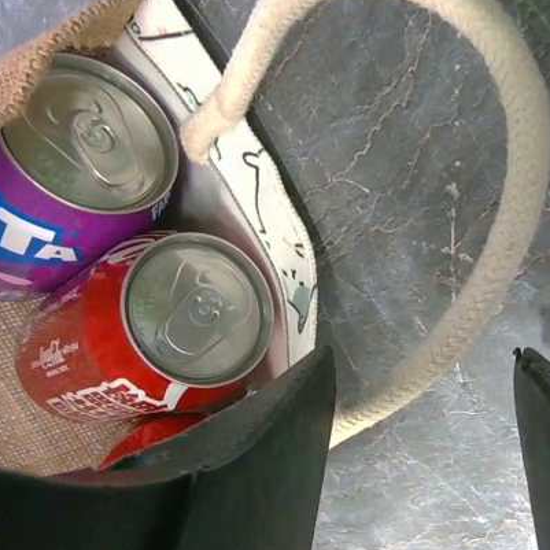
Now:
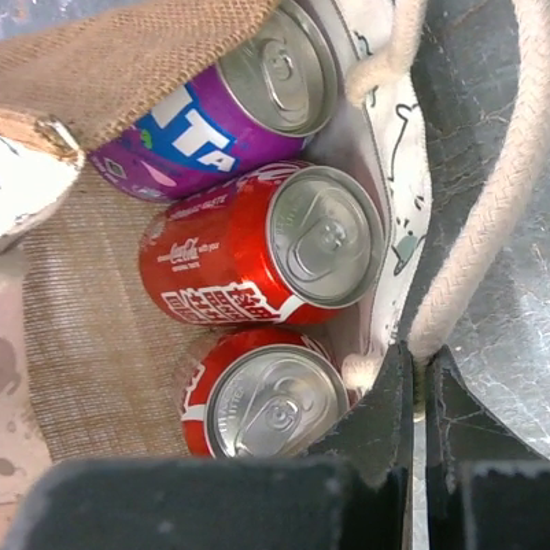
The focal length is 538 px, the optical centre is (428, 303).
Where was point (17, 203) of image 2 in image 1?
out of view
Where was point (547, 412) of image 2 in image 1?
[472, 491]
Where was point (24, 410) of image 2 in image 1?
out of view
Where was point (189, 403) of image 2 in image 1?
hidden
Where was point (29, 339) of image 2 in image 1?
out of view
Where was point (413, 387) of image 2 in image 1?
on the gripper
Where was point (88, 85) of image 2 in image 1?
out of view
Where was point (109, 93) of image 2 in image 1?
out of view
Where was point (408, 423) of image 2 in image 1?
on the gripper
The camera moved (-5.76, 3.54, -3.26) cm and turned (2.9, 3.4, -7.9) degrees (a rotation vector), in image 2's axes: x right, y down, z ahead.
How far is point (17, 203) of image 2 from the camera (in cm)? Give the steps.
In image 1: out of view, so can't triangulate
Depth by eye ≈ 13.0 cm
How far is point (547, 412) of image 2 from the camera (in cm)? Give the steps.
In image 1: (472, 491)
Lens distortion: small
Without the rotation = (472, 491) rotated by (-2.9, -3.4, 7.9) degrees = (412, 524)
Parallax in x = 412 − 547 = -135 px
Pixels from centre = 412 − 428 = -16 px
Depth = (focal length × move right − pixels from centre × move ahead) ÷ parallax = (538 × (-5.76) − (-16) × (-3.26)) ÷ (-135) = (-3098.88 − 52.16) ÷ (-135) = -3151.04 ÷ (-135) = 23.3 cm
